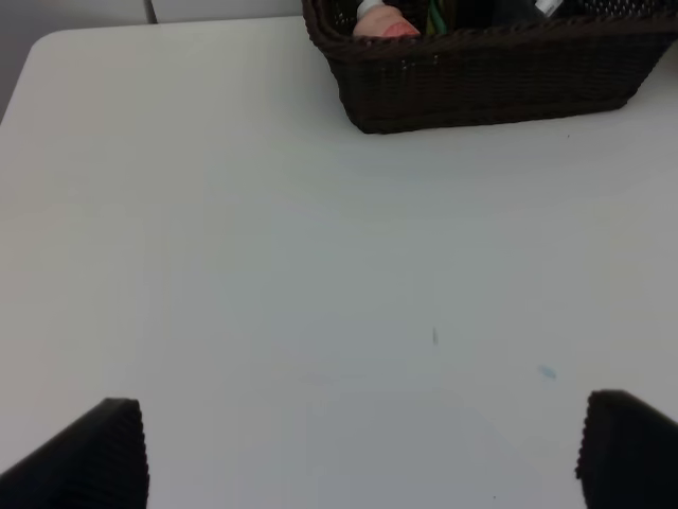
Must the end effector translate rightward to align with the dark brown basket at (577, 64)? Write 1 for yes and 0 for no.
1
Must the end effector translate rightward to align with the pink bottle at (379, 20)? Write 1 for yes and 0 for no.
1
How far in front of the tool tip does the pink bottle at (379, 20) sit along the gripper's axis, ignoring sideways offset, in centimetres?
41.9 centimetres
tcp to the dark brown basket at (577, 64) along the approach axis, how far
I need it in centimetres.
37.5 centimetres
